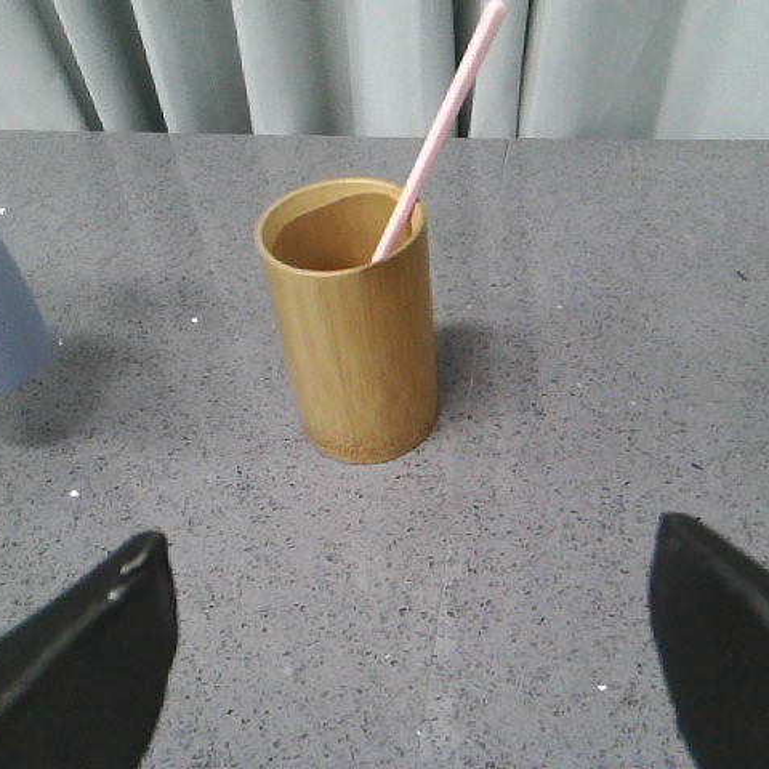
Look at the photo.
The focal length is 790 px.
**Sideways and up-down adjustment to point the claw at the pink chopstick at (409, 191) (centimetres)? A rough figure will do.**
Left: 0 cm / up: 2 cm.

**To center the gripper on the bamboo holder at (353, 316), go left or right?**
Left.

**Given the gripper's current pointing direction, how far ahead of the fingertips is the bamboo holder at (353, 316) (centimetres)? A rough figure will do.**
Roughly 23 cm.

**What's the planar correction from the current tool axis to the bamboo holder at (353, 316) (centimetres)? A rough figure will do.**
Left: 3 cm / down: 3 cm.

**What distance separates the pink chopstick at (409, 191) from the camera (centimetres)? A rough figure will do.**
Roughly 37 cm.

